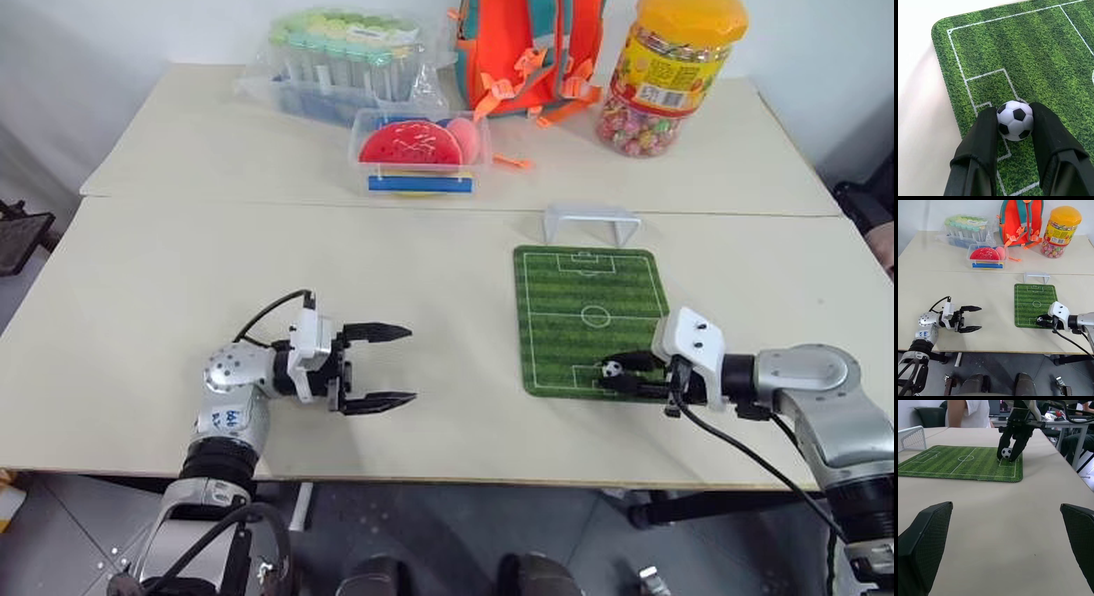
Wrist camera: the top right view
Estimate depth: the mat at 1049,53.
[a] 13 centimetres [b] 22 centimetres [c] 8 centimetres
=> [a]
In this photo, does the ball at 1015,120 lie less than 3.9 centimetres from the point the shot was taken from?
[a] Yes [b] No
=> [b]
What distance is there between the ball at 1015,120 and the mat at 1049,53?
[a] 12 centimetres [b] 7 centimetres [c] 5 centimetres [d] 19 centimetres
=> [b]
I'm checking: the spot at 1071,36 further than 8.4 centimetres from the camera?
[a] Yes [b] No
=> [a]
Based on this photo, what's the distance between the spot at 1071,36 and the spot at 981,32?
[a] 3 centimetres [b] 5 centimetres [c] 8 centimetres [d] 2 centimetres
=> [c]
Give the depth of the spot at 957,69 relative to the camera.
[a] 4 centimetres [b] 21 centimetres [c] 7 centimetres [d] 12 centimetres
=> [d]
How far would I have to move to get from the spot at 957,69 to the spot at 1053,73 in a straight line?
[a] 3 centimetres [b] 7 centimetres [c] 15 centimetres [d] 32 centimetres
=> [b]
